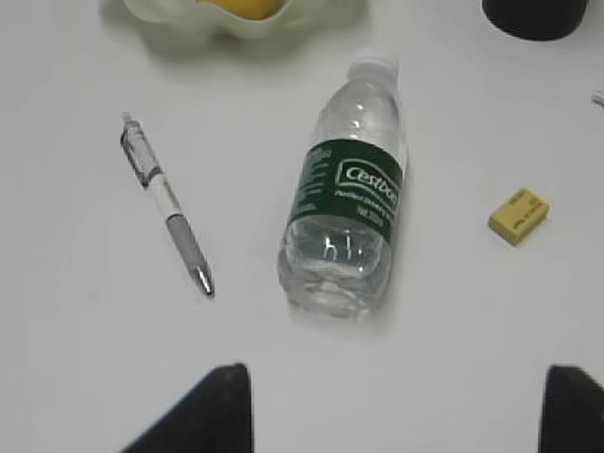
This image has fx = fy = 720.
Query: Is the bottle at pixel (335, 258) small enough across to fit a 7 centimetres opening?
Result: yes
